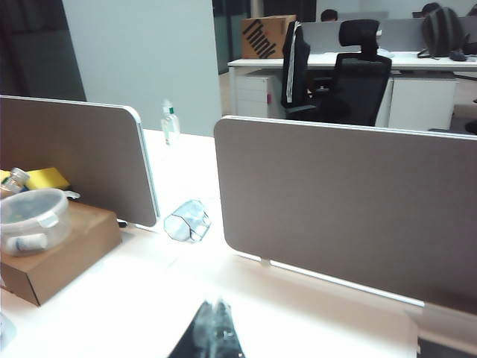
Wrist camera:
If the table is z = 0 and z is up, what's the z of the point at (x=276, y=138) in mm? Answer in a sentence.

Measured up from the table, the point at (x=276, y=138) is at 315 mm.

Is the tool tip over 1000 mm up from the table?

no

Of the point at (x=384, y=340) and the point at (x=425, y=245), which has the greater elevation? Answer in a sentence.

Of the point at (x=384, y=340) and the point at (x=425, y=245), the point at (x=425, y=245) is higher.

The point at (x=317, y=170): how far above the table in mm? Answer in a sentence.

The point at (x=317, y=170) is 264 mm above the table.

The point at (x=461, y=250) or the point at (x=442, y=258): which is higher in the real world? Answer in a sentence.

The one that's higher is the point at (x=461, y=250).

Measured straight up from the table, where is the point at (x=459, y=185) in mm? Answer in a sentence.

Relative to the table, the height of the point at (x=459, y=185) is 274 mm.

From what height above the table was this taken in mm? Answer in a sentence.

The camera is 525 mm above the table.

